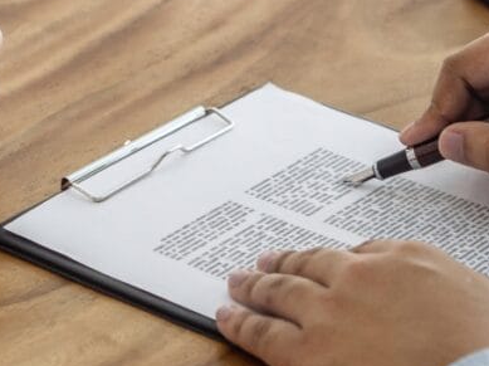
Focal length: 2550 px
The z-distance from the camera to the white document at [431, 204] is 113 centimeters.
